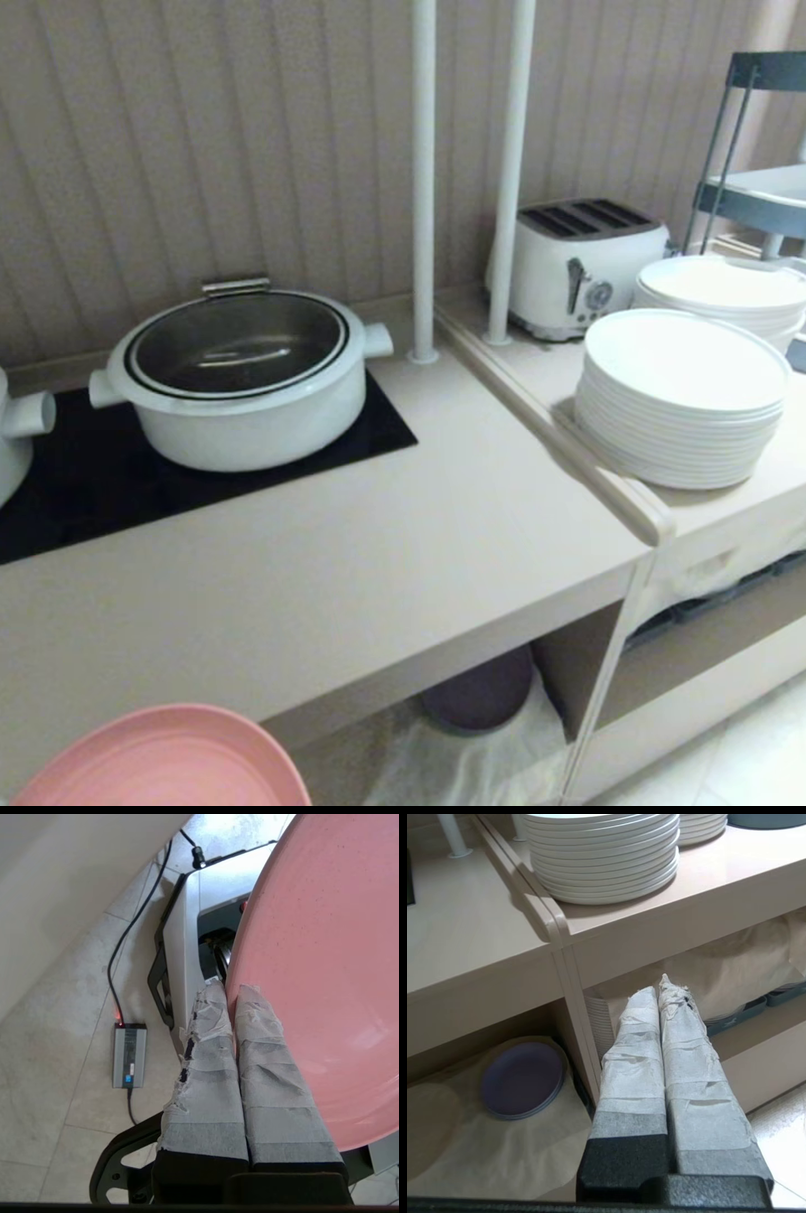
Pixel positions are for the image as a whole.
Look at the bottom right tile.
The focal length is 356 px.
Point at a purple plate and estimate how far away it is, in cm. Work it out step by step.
Position in the image: (522, 1079)
Opposite edges: (480, 1099), (565, 1058)
Size in pixels = sqrt((565 - 480)^2 + (1099 - 1058)^2) = 94 px
Real size ≈ 20.3 cm
Distance from the camera = focal length * real size / size in pixels = 356 * 20.3 / 94 = 76.9 cm
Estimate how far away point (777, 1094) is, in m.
1.150
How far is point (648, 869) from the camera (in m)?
0.511
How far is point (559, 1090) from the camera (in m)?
0.767
